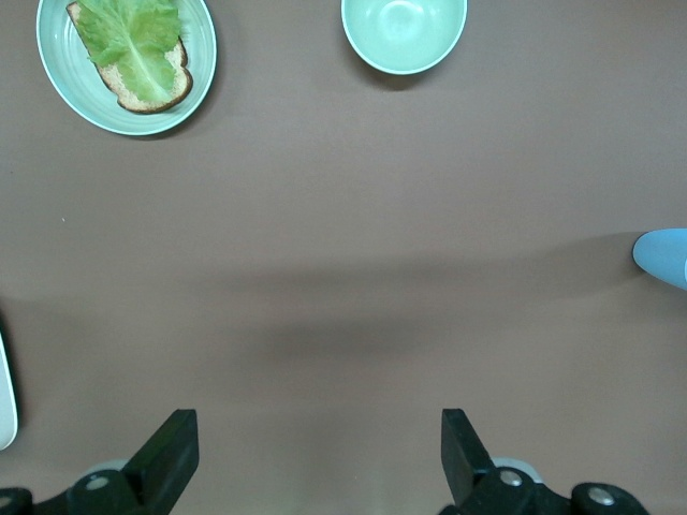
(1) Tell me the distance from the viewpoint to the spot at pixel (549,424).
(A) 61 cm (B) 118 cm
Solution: A
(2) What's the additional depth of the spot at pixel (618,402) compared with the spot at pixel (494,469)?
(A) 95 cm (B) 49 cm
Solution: B
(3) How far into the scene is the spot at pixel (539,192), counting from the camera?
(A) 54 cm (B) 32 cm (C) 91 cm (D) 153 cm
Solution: A
